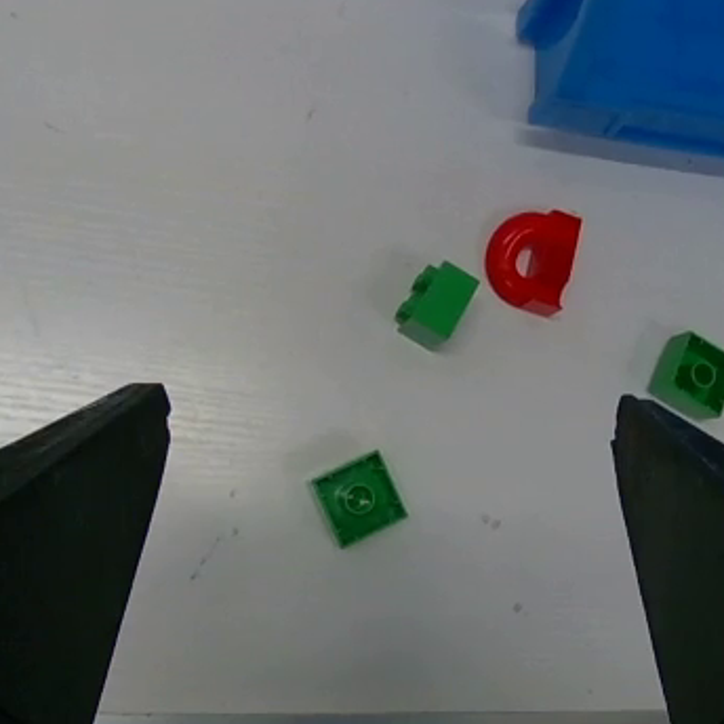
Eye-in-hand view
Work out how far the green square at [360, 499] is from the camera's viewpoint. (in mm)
About 356 millimetres from the camera.
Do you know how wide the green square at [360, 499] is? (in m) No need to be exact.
I'd estimate 0.03 metres.
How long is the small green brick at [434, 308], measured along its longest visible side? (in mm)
Around 37 millimetres long.
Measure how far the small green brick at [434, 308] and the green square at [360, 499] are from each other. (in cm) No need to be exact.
It comes to 9 centimetres.
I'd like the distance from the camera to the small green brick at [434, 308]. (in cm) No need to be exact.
Looks like 36 centimetres.
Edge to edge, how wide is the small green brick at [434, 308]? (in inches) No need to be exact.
I'd say 1 inch.
